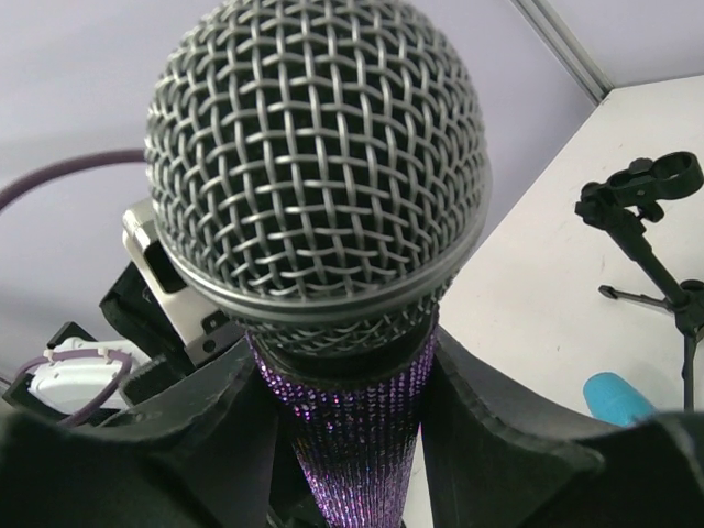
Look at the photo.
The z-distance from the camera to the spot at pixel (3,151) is 68.3 cm.
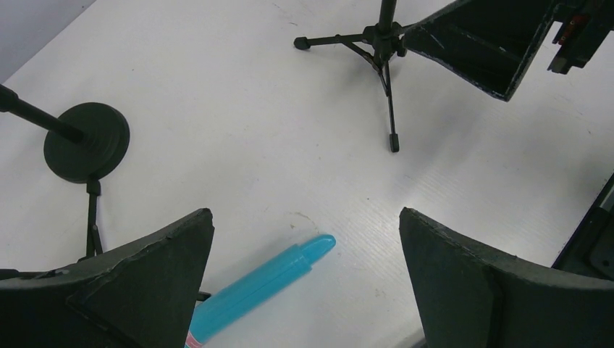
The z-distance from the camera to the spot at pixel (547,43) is 37.7 cm.
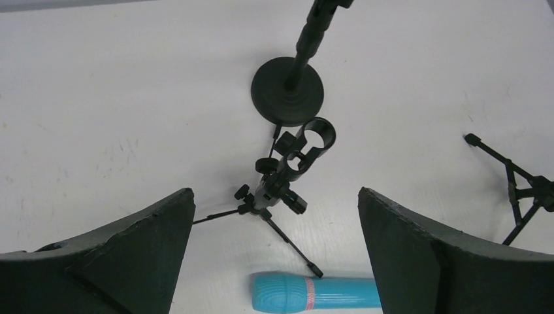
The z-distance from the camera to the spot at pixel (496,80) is 50.3 cm.
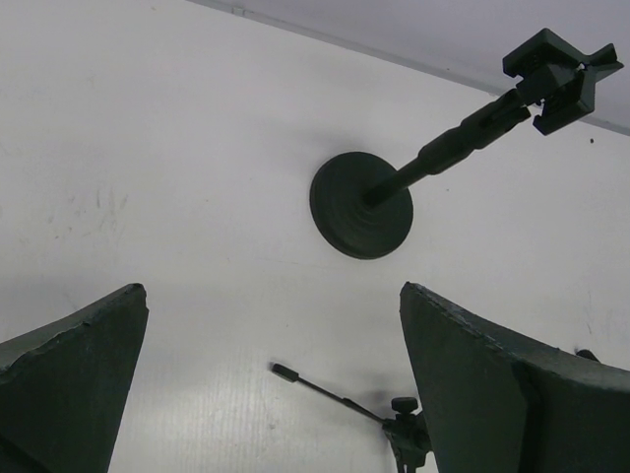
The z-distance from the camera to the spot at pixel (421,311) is 13.1 cm.
